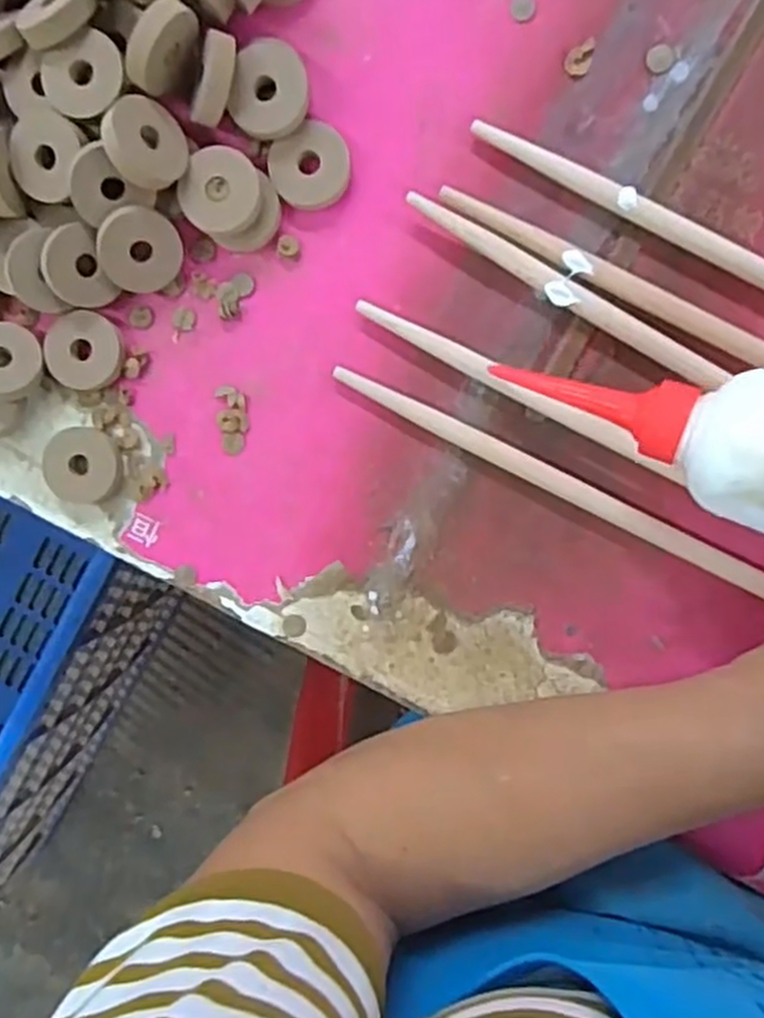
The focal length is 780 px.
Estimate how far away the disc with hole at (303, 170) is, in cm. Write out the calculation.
Edge pixels: (308, 119), (308, 210)
Real span ≈ 3.9 cm
Span in the image = 210 − 119 = 91 px
Distance = focal length × real span ÷ span in the image = 780 × 3.9 ÷ 91 = 33.4 cm
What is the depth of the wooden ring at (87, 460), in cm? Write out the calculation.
Edge pixels: (41, 465), (122, 465)
Real span ≈ 3.8 cm
Span in the image = 122 − 41 = 81 px
Distance = focal length × real span ÷ span in the image = 780 × 3.8 ÷ 81 = 36.6 cm
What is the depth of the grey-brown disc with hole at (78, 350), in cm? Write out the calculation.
Edge pixels: (83, 310), (83, 391)
Real span ≈ 3.7 cm
Span in the image = 391 − 310 = 81 px
Distance = focal length × real span ÷ span in the image = 780 × 3.7 ÷ 81 = 35.6 cm
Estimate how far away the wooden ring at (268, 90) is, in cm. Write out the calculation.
Edge pixels: (268, 38), (268, 141)
Real span ≈ 4.3 cm
Span in the image = 141 − 38 = 103 px
Distance = focal length × real span ÷ span in the image = 780 × 4.3 ÷ 103 = 32.6 cm
